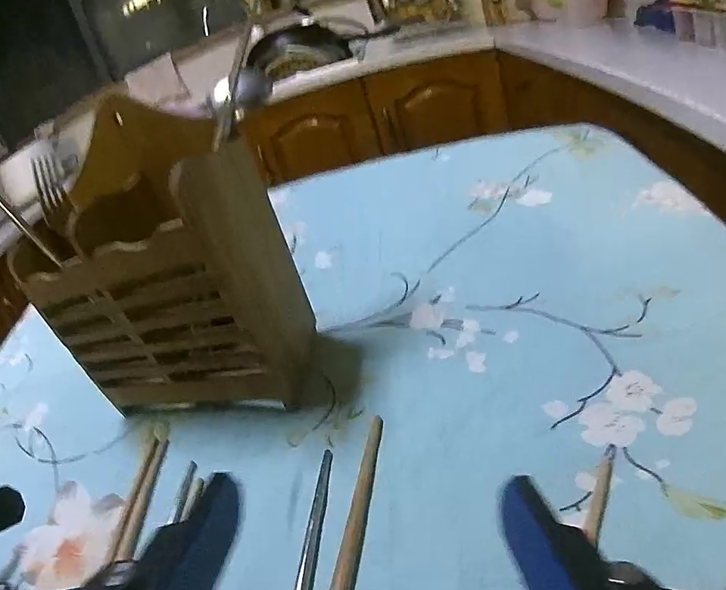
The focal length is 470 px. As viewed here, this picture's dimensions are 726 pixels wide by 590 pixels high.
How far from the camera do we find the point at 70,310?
227 millimetres

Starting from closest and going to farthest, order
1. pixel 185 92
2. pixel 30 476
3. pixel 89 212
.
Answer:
pixel 89 212 < pixel 30 476 < pixel 185 92

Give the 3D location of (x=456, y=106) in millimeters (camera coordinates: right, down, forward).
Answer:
(239, -499, 1140)

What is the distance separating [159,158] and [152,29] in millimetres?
1887

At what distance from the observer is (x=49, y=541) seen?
204mm

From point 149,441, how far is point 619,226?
341 mm

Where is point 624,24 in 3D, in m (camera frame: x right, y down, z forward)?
(0.687, -0.760, 0.962)

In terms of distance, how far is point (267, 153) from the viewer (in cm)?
122.8

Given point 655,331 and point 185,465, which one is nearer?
point 655,331

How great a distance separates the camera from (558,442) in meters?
0.176

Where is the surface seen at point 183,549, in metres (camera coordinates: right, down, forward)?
(-0.035, 0.047, 0.075)

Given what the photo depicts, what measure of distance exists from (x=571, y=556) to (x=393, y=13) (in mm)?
1561

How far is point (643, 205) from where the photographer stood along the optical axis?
12.05 inches

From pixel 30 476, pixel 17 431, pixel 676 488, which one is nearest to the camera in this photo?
pixel 676 488

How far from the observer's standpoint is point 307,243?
39.5 cm

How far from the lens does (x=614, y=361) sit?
200 mm

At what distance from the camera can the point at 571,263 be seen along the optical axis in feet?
0.891

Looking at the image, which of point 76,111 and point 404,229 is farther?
point 76,111

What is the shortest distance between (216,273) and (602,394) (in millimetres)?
180

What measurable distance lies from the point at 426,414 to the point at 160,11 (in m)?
2.032

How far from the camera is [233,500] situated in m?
0.101

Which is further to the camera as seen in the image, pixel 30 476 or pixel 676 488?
pixel 30 476

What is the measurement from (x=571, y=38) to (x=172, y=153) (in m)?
0.918
